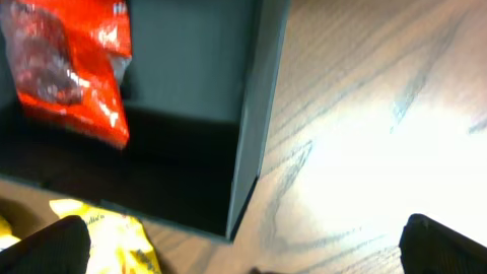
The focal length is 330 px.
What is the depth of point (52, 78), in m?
0.22
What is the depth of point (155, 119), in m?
0.25
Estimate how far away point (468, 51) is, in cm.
19.2
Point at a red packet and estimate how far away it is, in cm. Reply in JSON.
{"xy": [66, 41], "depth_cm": 21.2}
